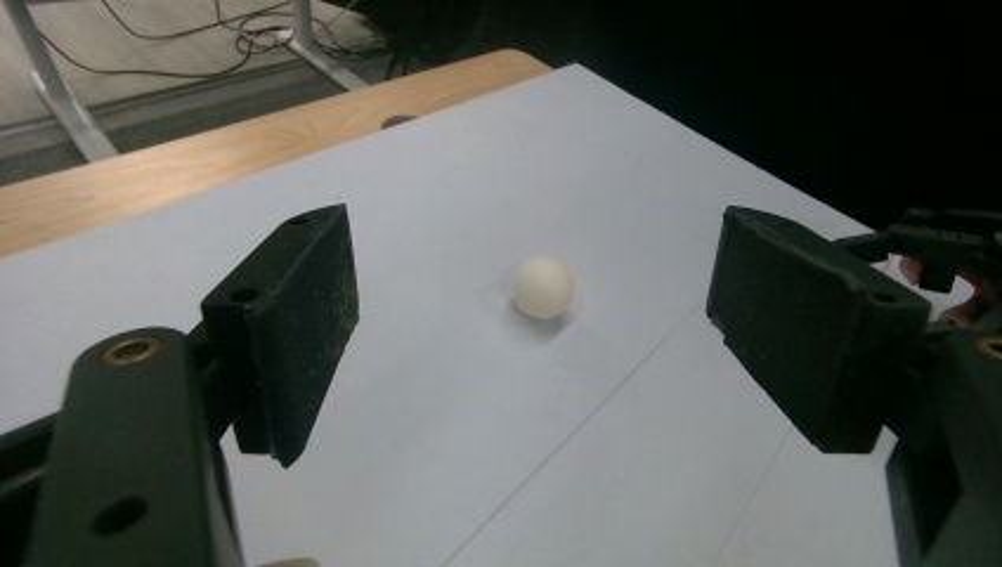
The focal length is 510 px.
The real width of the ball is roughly 3.9 centimeters.
